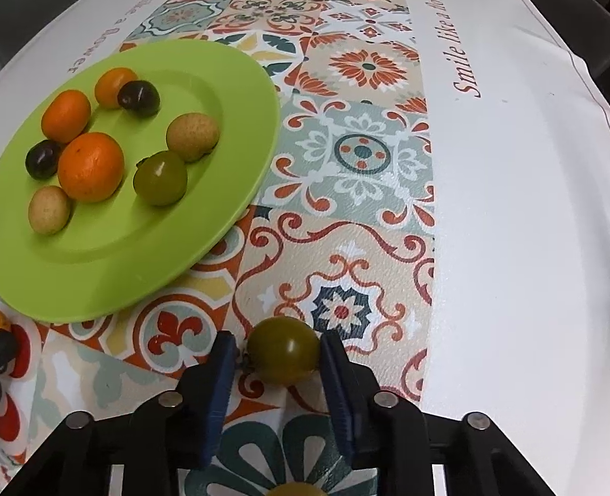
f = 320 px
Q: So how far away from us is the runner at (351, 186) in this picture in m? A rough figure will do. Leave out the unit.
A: 0.17
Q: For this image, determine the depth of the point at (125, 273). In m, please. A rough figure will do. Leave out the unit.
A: 0.13
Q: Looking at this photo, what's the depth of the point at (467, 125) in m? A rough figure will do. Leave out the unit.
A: 0.19
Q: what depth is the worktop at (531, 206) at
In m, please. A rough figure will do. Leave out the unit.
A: 0.17
